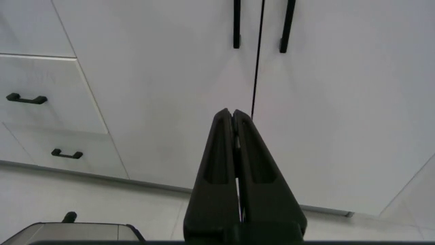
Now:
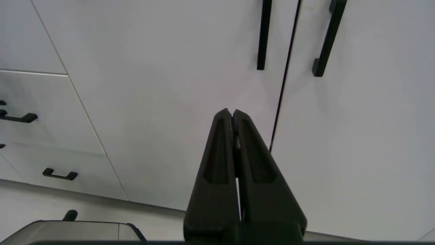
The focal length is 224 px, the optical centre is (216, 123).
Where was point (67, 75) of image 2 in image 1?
[76, 58]
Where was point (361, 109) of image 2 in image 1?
[322, 81]
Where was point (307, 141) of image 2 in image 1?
[281, 112]
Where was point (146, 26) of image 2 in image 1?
[142, 13]
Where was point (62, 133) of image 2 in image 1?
[69, 113]
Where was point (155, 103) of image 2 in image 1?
[151, 82]
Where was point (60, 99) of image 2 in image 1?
[68, 81]
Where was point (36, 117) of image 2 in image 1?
[46, 99]
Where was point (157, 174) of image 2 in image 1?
[154, 151]
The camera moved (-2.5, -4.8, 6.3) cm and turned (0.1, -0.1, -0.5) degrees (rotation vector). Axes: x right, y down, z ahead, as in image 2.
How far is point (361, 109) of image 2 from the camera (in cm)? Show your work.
In image 1: (322, 81)
Lens distortion: small
Without the rotation = (322, 81) rotated by (-0.1, 0.1, 0.5) degrees = (323, 82)
Parallax in x = 323 - 361 = -38 px
Pixels from centre = 323 - 216 = 107 px
Depth = (focal length * move right - pixels from centre * move ahead) / parallax = (224 * (-2.5) - 107 * 6.3) / (-38) = (-560 - 674.1) / (-38) = -1234.1 / (-38) = 32.5 cm
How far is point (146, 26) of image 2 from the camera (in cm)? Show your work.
In image 1: (142, 13)
Lens distortion: small
Without the rotation = (142, 13) rotated by (-0.1, 0.1, 0.5) degrees = (143, 13)
Parallax in y = 13 - 26 = -13 px
Pixels from centre = 13 - 123 = -110 px
Depth = (focal length * move down - pixels from centre * move ahead) / parallax = (224 * (-4.8) - (-110) * 6.3) / (-13) = (-1075.2 - (-693)) / (-13) = -382.2 / (-13) = 29.4 cm
